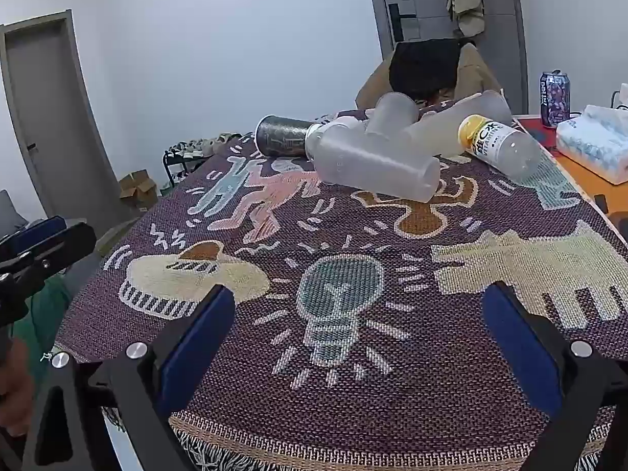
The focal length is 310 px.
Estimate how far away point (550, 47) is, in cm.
126.3
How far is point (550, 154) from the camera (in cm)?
44.9
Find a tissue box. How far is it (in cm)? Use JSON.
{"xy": [603, 146], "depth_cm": 33.3}
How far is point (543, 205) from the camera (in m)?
0.32
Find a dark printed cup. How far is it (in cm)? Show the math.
Position in the image: (284, 136)
Edge pixels: (280, 156), (287, 118)
Apparent size = √((287 − 280)² + (156 − 118)²) = 39 px
Actual size ≈ 7.6 cm
Depth = focal length × actual size ÷ apparent size = 310 × 7.6 ÷ 39 = 60.4 cm
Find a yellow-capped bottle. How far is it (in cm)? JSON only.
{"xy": [501, 146], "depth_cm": 37.2}
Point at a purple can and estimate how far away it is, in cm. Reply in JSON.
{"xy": [556, 98], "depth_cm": 50.0}
